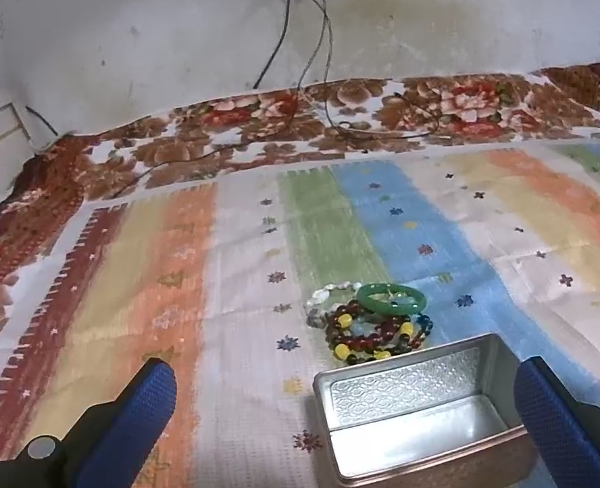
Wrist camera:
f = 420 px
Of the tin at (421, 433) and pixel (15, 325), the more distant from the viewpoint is pixel (15, 325).
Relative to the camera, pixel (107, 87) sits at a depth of 111.8 centimetres.
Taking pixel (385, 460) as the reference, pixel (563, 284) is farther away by 14.0 centimetres.
